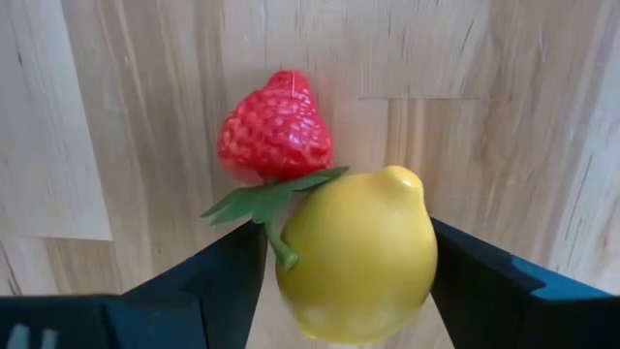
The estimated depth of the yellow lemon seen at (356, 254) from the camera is 7.5 cm.
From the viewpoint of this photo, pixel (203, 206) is 11.6 cm away.
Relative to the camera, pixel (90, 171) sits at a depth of 11.7 cm.
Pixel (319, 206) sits 8.1 cm from the camera.
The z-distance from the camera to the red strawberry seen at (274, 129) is 7.8 cm.
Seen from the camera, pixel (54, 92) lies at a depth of 10.9 cm.
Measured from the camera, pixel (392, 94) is 9.7 cm away.
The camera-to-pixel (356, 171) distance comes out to 10.6 cm.
